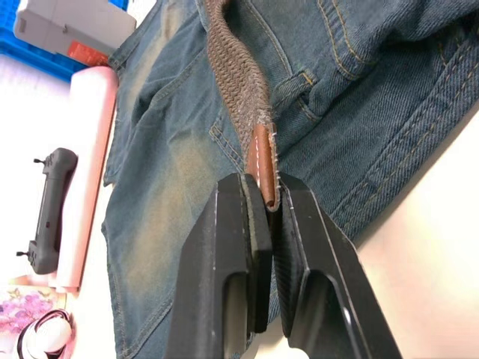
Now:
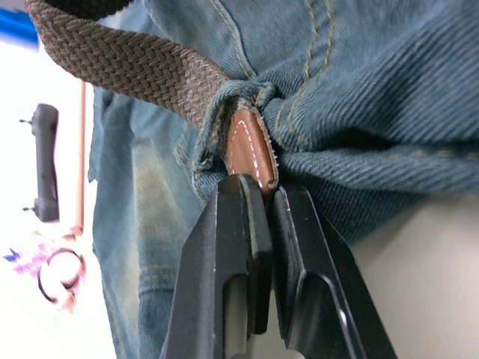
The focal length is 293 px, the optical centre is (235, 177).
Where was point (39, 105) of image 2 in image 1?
[58, 149]
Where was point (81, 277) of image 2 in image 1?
[68, 347]
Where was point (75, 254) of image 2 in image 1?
[67, 318]
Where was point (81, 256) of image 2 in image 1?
[71, 318]
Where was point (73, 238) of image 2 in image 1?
[65, 294]
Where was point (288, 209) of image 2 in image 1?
on the gripper
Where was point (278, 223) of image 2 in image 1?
on the gripper
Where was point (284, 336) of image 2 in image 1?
on the gripper
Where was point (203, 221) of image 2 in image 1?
on the gripper
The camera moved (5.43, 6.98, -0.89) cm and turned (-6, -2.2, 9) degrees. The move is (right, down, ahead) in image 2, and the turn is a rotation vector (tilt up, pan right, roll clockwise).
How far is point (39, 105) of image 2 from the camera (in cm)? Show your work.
Same point in image 1: (58, 149)
Lens distortion: small
Corrected for the turn = (58, 149) rotated by (6, 2.2, -9) degrees = (67, 146)
Shift in y = 146 − 105 = 41 px
Pixels from centre = 146 − 177 = -31 px
Depth = (focal length × move down − pixels from centre × move ahead) / shift = (293 × 6.98 − (-31) × (-0.89)) / 41 = (2045.14 − 27.59) / 41 = 2017.55 / 41 = 49.2 cm
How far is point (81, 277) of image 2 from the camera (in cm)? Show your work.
Same point in image 1: (68, 347)
Lens distortion: small
Corrected for the turn = (68, 347) rotated by (6, 2.2, -9) degrees = (115, 327)
Shift in y = 327 − 277 = 50 px
Pixels from centre = 327 − 177 = 150 px
Depth = (focal length × move down − pixels from centre × move ahead) / shift = (293 × 6.98 − 150 × (-0.89)) / 50 = (2045.14 − (-133.5)) / 50 = 2178.64 / 50 = 43.6 cm
